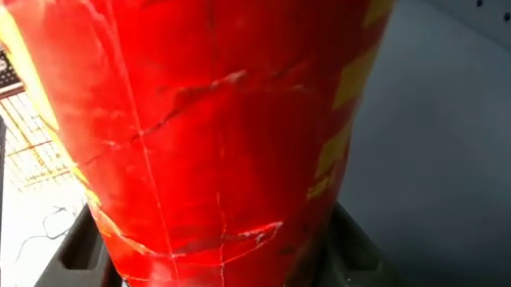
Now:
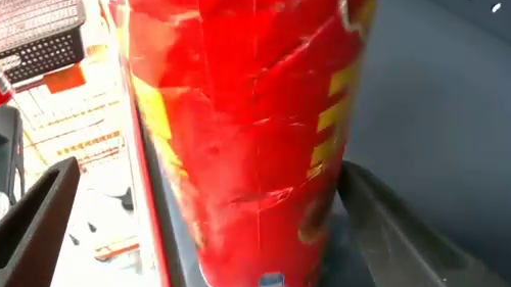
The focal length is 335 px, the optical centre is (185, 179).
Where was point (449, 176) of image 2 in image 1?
[444, 218]
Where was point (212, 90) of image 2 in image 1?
moved
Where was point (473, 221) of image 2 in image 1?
[471, 277]
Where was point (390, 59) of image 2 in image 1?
[385, 75]
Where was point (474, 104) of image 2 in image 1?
[477, 131]
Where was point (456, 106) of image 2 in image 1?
[456, 133]
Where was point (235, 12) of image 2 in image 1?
moved
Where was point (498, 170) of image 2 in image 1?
[502, 213]
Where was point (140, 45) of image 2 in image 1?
moved
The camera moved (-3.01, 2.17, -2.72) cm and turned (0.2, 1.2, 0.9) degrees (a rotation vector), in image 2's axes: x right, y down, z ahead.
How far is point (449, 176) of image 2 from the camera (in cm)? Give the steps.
In image 1: (444, 218)
Lens distortion: small
With the camera's turn undone = (444, 218) rotated by (-0.2, -1.2, -0.9) degrees = (434, 215)
Disparity in y = 215 − 176 = 39 px
Pixels from centre = 215 − 179 = 36 px
Depth = (focal length × move down − pixels from centre × move ahead) / disparity = (335 × 2.17 − 36 × (-2.72)) / 39 = (726.95 − (-97.92)) / 39 = 824.87 / 39 = 21.2 cm
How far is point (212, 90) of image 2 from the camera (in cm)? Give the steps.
In image 1: it moved, so can't triangulate
Depth ≈ 8.2 cm
